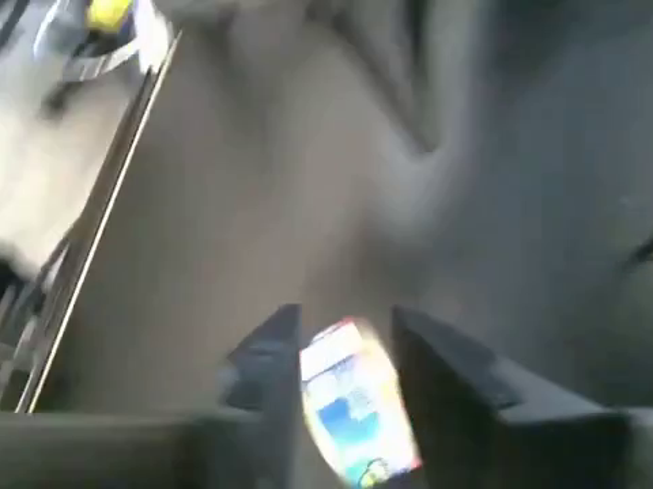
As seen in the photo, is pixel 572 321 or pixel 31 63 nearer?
pixel 572 321

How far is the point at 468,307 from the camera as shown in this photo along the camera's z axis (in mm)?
299

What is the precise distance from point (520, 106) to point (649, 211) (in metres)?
0.123

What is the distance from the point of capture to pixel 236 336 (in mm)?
312

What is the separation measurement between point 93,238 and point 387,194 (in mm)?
247

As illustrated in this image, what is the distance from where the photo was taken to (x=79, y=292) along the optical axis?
345mm

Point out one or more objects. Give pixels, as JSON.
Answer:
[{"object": "blue-labelled tin", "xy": [353, 398]}]

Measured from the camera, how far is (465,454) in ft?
0.221

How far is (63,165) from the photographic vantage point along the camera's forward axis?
145.5cm

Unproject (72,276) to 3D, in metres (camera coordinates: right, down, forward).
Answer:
(-0.208, 0.026, 0.351)

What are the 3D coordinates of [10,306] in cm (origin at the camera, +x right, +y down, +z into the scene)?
(-23.9, 4.7, 32.0)

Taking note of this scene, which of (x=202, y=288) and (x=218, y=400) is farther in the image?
(x=202, y=288)

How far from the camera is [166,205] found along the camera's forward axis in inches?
14.57

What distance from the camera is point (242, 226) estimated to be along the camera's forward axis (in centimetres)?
35.1

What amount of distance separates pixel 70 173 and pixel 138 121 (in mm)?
1224

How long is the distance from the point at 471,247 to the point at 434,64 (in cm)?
18.3

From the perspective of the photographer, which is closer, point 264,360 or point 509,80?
point 264,360

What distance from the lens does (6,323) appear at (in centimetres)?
30.3
